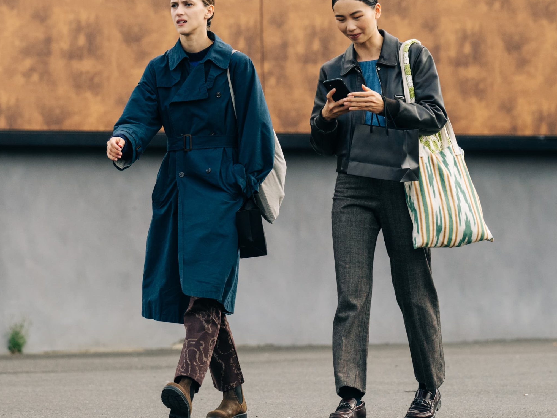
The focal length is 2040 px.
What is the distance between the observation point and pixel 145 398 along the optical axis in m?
12.4

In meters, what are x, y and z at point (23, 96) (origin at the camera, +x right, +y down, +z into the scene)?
(-2.39, -1.06, 19.17)

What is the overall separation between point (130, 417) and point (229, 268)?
142cm

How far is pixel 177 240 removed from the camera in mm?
9456

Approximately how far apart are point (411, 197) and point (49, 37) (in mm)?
10614

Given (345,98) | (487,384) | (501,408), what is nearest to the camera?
(345,98)

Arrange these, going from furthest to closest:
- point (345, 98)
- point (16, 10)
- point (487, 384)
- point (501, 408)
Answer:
1. point (16, 10)
2. point (487, 384)
3. point (501, 408)
4. point (345, 98)

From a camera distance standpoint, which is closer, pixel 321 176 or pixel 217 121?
pixel 217 121

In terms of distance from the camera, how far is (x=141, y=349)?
64.3 feet

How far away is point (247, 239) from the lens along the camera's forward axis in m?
9.38

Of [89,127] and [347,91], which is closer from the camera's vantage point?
[347,91]

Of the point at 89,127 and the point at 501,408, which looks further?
the point at 89,127

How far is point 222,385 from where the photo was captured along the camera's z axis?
31.9ft

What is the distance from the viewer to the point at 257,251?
30.8 ft

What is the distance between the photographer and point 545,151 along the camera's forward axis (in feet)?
71.0

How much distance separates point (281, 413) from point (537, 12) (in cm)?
1156

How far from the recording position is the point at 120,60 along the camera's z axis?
19.5 meters

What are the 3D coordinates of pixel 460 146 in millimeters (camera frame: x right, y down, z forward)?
(1916, -661, 21457)

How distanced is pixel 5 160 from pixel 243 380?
9943 mm

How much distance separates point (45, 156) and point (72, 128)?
1.29 ft

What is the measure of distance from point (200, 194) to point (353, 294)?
844 mm

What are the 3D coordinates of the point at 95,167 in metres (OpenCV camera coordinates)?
(-1.77, -0.40, 19.73)

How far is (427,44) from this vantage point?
2092 centimetres
